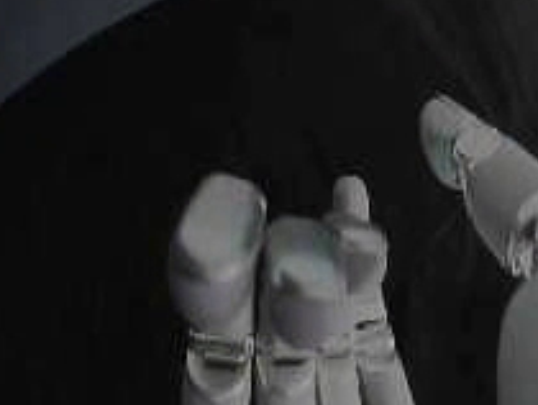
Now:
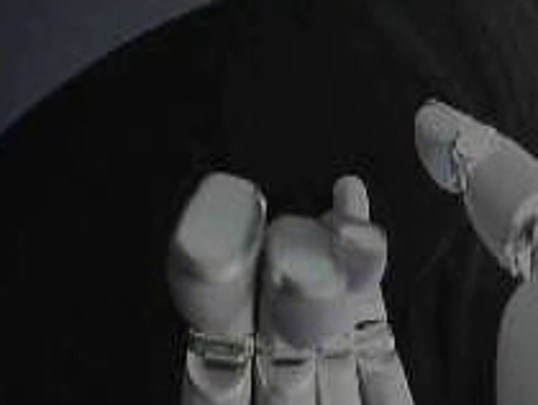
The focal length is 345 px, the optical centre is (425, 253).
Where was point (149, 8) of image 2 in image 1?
out of view
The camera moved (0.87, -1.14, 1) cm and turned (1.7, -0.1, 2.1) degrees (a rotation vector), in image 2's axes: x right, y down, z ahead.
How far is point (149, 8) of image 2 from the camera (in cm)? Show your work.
Same point in image 1: out of view, so can't triangulate
Depth by eye: about 18.6 cm
